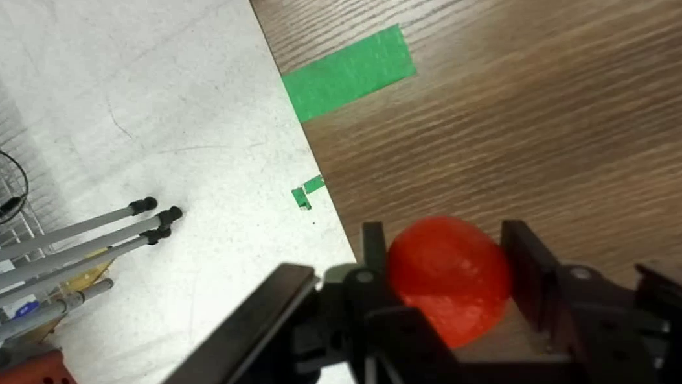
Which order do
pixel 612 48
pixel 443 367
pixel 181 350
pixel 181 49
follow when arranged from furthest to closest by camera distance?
pixel 181 350
pixel 181 49
pixel 612 48
pixel 443 367

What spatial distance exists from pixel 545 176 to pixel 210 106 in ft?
2.664

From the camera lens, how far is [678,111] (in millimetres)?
191

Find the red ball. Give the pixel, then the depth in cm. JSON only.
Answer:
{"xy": [448, 286], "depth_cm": 14.2}

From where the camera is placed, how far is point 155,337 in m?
1.006

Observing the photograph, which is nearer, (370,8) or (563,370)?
(563,370)

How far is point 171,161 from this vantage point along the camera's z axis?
953 millimetres

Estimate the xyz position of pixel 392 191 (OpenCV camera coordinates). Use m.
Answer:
(0.024, 0.000, 0.220)

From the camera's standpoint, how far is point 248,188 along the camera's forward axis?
92.4 cm

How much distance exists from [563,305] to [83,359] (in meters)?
1.176

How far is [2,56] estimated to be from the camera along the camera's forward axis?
3.315ft

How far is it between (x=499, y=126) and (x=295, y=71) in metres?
0.096

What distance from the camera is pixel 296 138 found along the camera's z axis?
2.954 feet

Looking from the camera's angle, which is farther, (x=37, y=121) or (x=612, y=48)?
(x=37, y=121)

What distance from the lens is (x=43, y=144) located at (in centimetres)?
101.6

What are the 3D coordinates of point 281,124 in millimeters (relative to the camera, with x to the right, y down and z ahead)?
(-111, -127, 903)

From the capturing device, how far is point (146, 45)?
936 millimetres

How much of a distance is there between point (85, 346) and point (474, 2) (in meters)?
1.125
